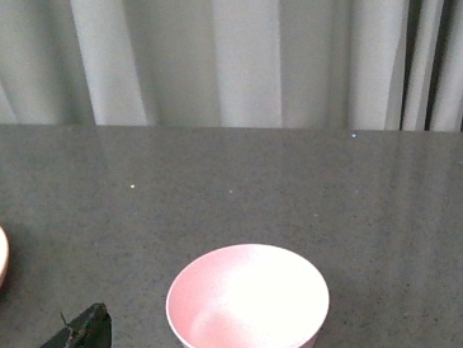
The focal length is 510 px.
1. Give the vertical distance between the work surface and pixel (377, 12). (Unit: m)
0.165 m
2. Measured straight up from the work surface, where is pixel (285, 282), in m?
0.020 m
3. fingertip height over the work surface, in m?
0.234 m
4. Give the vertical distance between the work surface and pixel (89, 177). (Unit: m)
0.000 m
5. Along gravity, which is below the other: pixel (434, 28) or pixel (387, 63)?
Pixel (387, 63)
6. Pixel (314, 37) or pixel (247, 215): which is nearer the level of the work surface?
Pixel (247, 215)
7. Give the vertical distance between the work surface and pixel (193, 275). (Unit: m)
0.035 m
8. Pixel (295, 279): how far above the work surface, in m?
0.026 m
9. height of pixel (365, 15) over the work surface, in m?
0.159 m
